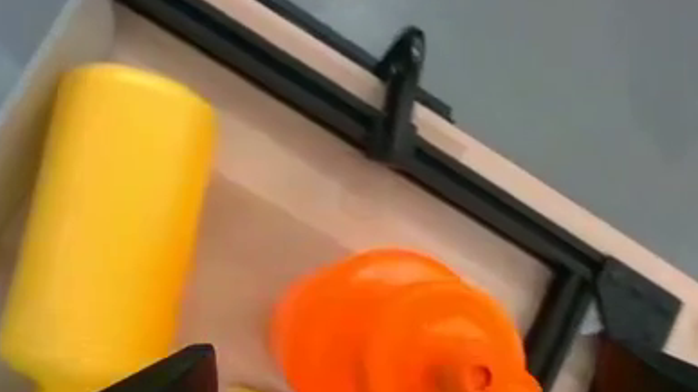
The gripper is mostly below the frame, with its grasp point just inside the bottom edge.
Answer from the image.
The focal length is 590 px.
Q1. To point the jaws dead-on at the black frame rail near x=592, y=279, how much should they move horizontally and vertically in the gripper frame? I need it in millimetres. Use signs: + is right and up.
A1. +123, -70

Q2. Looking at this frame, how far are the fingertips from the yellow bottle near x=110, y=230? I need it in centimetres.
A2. 18.4

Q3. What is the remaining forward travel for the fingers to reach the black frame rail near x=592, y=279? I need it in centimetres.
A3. 23.3

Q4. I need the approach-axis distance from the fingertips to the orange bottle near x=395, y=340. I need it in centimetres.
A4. 4.2

